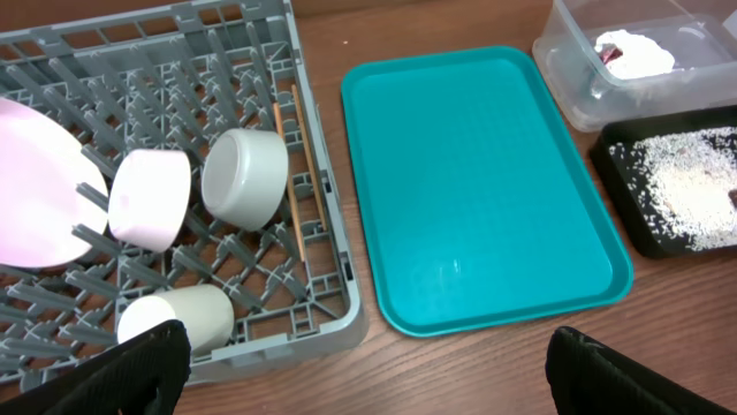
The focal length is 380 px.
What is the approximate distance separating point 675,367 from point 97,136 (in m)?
0.763

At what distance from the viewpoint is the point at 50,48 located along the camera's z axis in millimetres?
523

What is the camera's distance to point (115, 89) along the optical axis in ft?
1.857

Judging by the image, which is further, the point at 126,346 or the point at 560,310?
the point at 560,310

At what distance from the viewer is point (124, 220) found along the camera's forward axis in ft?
1.247

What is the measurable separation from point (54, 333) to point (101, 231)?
0.125 metres

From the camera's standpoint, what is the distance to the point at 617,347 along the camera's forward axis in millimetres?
411

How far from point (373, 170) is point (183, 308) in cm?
28.9

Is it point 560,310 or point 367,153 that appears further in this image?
point 367,153

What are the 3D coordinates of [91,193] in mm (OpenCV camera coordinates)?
(-312, -17, 414)

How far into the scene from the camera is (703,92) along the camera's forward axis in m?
0.501

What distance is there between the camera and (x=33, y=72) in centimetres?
54.5

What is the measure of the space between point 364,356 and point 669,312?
354 mm

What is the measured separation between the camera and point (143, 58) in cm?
55.6

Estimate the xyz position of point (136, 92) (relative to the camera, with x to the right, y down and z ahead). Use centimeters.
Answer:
(-35.0, -17.3, 55.4)

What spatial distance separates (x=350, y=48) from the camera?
623 millimetres

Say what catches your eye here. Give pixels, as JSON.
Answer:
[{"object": "rack", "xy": [328, 249]}, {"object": "white cup", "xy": [184, 319]}]

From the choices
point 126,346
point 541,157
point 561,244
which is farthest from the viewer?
point 541,157
